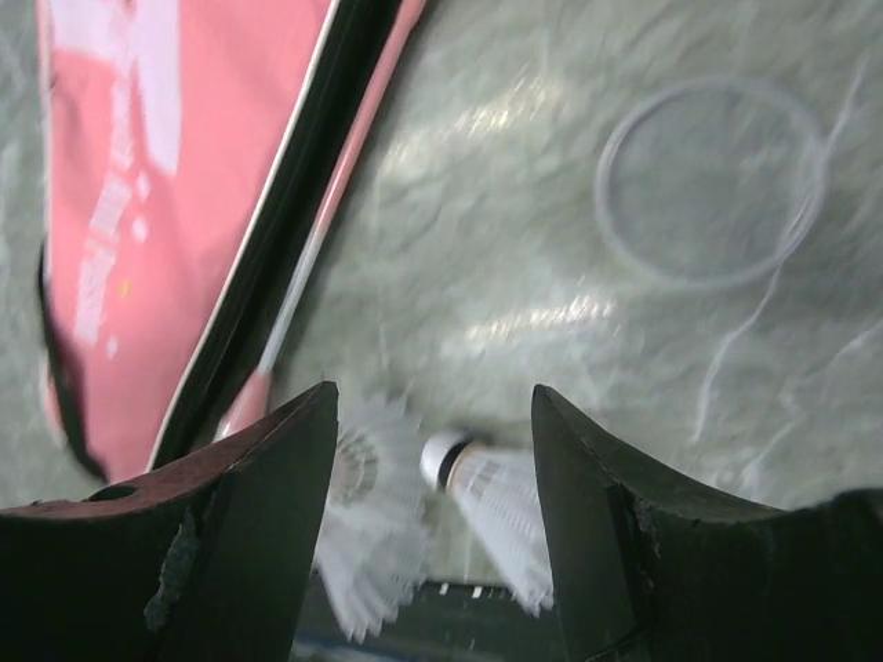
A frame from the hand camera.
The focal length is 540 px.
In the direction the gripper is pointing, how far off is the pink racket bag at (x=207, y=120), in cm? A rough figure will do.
12 cm
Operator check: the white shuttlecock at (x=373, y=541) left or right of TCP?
Left
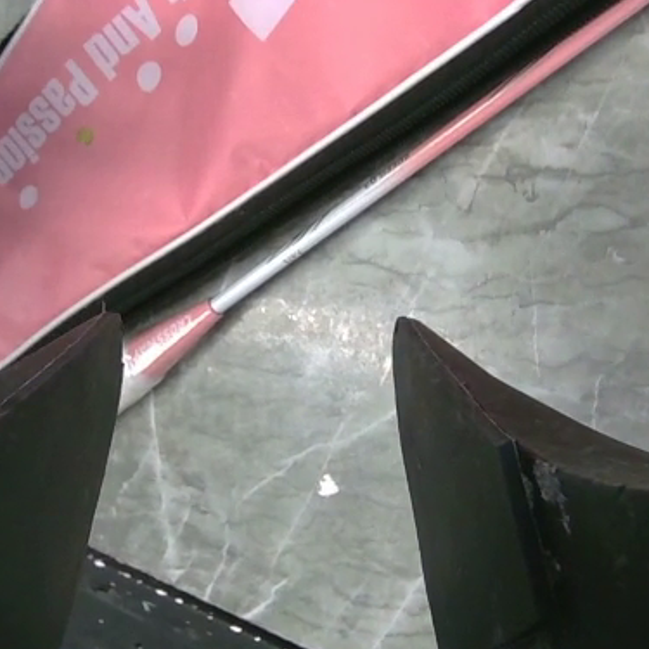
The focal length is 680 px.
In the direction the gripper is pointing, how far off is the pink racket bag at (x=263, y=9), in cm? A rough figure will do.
13 cm
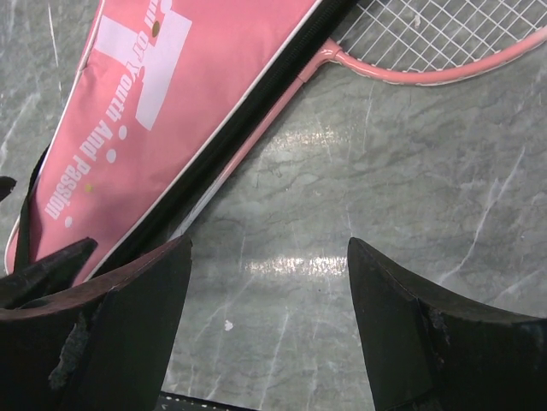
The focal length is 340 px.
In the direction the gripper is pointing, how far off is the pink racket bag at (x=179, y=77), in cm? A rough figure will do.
14 cm
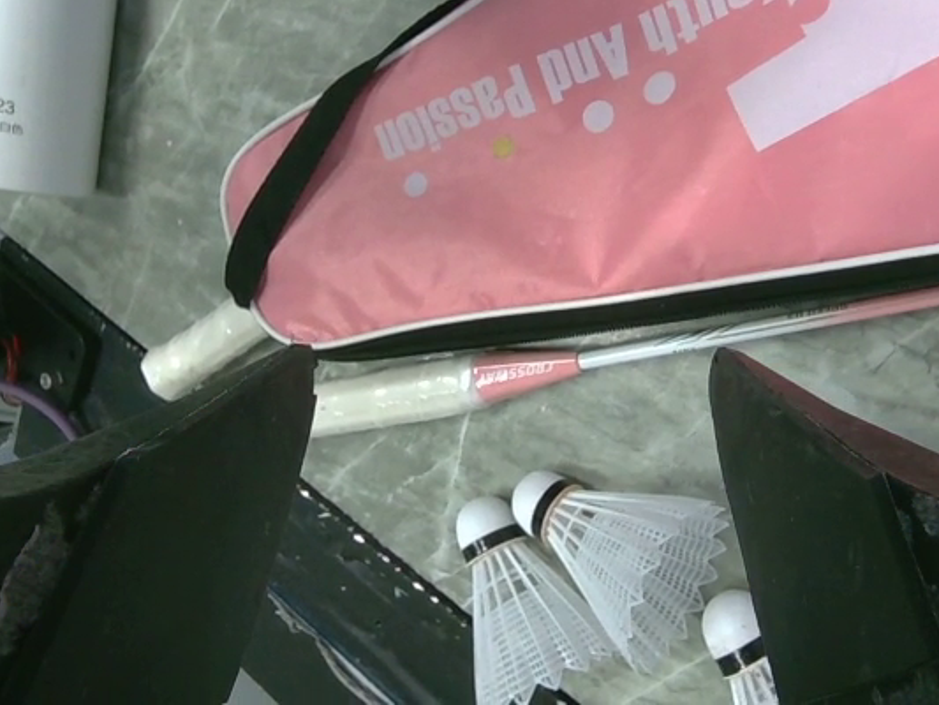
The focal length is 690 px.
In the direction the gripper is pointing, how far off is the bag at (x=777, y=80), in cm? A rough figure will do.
10 cm
